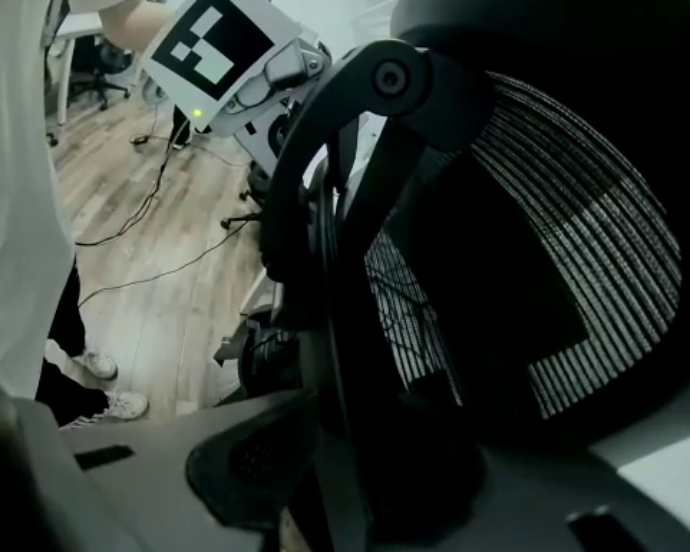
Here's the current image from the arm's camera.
how far away is the point at (197, 264) from the point at (190, 178)
Measure in cm. A rough figure will do.

75

how far away is the point at (241, 294) from the point at (152, 220)
Measure in cm. A rough figure will do.

67

how far away is the point at (164, 265) from the point at (188, 253)
Measure in cm. A rough figure will do.

16

which is nearer, the point at (188, 253) or the point at (172, 364)

point at (172, 364)

how about the point at (152, 220), is it farther than 180 centimeters from the camera
Return a boolean.

False

How far is the point at (241, 294) from where the picture was taken? Measure in cm. A rough figure will do.

111

what depth is the point at (164, 265) at
Measure in cm. A rough figure will do.

89

